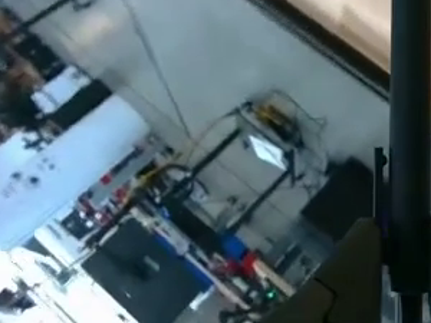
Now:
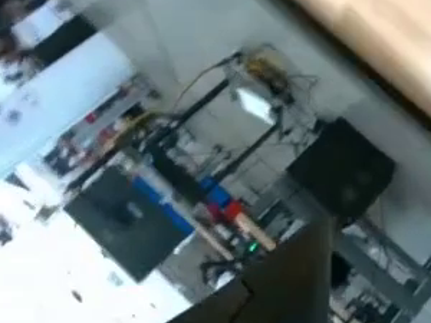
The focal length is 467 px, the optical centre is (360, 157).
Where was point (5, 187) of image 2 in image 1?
[23, 252]
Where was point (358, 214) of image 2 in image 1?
hidden
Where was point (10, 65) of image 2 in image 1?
[30, 133]
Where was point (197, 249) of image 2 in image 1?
[215, 304]
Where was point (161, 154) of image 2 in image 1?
[176, 206]
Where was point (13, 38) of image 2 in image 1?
[32, 106]
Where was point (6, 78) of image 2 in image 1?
[25, 146]
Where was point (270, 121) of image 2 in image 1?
[282, 166]
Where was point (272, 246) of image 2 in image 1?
[292, 291]
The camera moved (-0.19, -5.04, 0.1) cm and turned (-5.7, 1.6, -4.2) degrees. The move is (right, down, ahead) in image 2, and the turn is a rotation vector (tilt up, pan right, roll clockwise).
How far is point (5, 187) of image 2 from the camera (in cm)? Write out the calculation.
In image 1: (23, 252)
Lens distortion: too large to triangulate
Estimated depth ≈ 406.3 cm
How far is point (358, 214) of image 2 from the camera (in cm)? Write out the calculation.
In image 1: hidden, so can't triangulate
Estimated depth ≈ 275.2 cm
